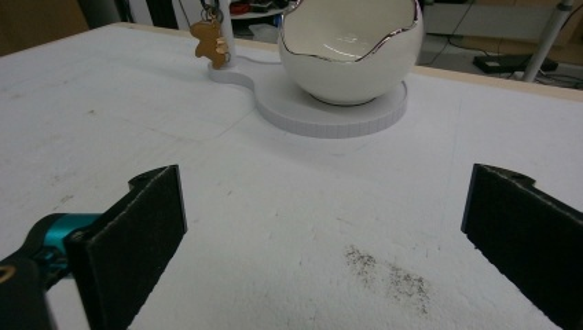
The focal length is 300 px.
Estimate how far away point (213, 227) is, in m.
0.205
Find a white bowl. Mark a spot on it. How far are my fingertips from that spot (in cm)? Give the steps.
Where the fingertips would meet: pixel (314, 182), depth ~ 11.2 cm
White bowl: pixel (351, 40), depth ~ 32.5 cm
Ahead = object depth - fingertip depth = 32.5 - 11.2 = 21.3 cm
Right of the fingertips ~ 5.7 cm
Down from the fingertips ~ -14.2 cm
Distance = sqrt(ahead**2 + right**2 + down**2) = sqrt(21.3**2 + 5.7**2 + (-14.2)**2) = 26.2 cm
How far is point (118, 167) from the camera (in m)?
0.258
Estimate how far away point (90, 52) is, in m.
0.484
